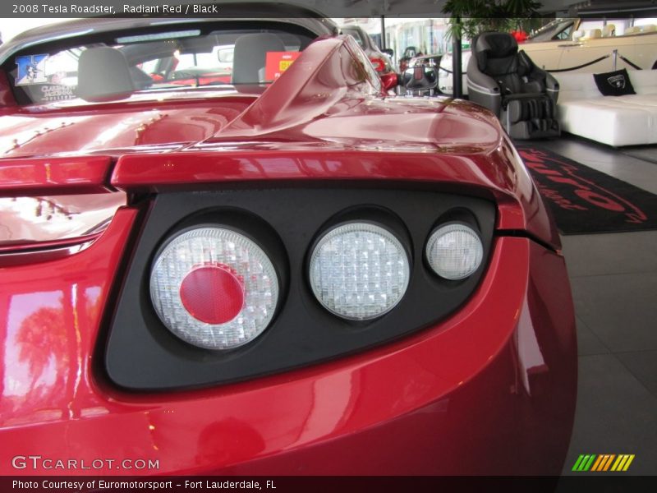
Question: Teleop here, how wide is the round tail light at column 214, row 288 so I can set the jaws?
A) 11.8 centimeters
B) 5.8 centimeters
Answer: A) 11.8 centimeters

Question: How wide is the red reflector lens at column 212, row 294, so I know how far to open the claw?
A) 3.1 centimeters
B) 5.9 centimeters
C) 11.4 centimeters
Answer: B) 5.9 centimeters

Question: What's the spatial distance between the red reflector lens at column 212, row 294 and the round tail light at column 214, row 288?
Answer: 0.6 centimeters.

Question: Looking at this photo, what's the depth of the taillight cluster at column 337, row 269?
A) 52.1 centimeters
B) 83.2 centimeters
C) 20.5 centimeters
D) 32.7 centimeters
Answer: B) 83.2 centimeters

